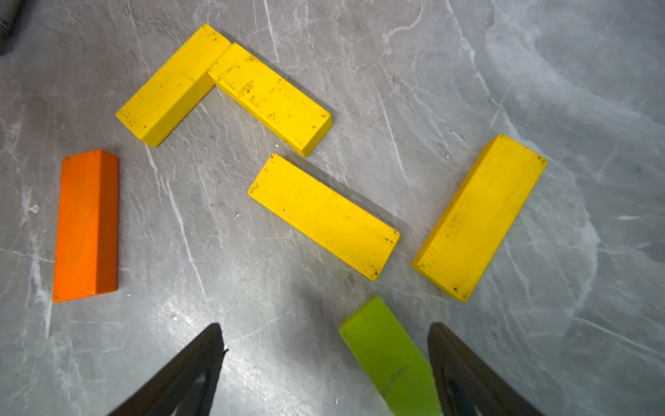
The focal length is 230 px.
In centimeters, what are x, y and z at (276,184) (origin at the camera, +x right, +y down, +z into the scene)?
(-3.0, -1.1, 14.3)

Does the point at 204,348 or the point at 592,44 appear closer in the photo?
the point at 204,348

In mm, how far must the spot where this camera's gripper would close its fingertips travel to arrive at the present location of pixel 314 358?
53

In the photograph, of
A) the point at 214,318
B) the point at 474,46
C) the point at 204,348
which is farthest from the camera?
the point at 474,46

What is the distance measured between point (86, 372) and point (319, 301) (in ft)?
0.492

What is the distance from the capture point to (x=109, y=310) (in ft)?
0.495

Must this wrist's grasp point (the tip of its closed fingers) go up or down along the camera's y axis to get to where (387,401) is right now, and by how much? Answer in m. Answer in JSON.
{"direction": "down", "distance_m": 0.043}

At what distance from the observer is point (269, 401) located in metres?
0.132

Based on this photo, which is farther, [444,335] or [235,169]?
[235,169]

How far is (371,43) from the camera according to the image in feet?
0.574

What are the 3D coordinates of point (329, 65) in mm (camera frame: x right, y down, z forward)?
(3, -96, 174)

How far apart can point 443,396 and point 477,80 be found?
6.95 inches

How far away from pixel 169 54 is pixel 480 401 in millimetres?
265

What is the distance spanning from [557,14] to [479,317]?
0.679 feet

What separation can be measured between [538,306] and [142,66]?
0.316 meters

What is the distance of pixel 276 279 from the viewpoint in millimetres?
146

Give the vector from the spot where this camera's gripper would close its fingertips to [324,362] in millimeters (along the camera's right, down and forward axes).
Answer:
(-1, 35, 39)

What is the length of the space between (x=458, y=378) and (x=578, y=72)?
204mm

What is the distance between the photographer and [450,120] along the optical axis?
0.518 feet

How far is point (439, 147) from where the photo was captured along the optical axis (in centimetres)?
15.5

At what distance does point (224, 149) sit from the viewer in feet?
0.545

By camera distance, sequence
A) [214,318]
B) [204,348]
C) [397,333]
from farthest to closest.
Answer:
[214,318], [397,333], [204,348]

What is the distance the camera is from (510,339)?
129 mm

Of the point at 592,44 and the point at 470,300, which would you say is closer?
the point at 470,300

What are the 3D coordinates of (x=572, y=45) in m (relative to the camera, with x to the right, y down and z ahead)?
(0.172, -0.102, 0.162)

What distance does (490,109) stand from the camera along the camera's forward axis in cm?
15.7

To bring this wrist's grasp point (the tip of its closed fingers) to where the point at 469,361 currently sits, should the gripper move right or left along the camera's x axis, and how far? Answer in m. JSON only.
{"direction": "right", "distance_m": 0.044}
